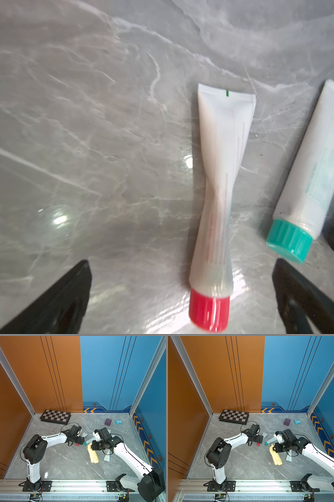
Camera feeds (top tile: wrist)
What translation, sideways and vertical only, points the jaws at the teal-capped tube at pixel (317, 162) in centimeters? A rough figure will do. 11 cm right and 2 cm up.
camera to the teal-capped tube at pixel (317, 162) distance pls
Measure in centimeters. A rough figure will do. 16 cm.
